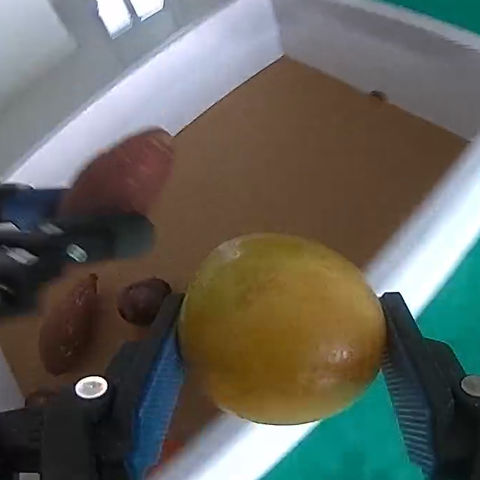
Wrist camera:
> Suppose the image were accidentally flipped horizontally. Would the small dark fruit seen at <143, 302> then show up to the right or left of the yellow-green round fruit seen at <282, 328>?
right
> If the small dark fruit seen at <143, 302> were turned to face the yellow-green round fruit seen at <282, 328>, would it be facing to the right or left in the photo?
right
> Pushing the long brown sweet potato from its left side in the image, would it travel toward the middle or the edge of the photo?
the middle
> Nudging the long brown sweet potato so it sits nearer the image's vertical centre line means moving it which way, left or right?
right
